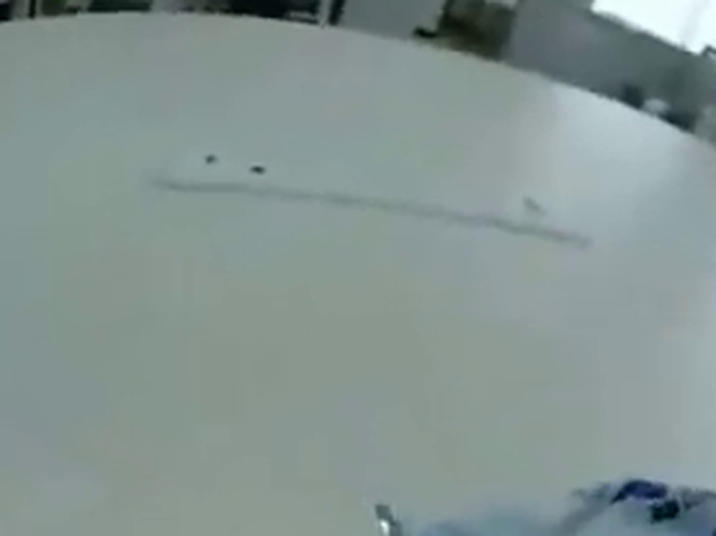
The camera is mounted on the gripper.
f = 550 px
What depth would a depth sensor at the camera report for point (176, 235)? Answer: 11.0 in
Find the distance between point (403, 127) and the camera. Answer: 18.7 in
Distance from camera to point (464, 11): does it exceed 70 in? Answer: Yes
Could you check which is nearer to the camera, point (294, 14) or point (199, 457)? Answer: Point (199, 457)
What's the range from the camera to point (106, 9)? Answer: 85.0 in
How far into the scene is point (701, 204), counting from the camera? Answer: 22.1 in
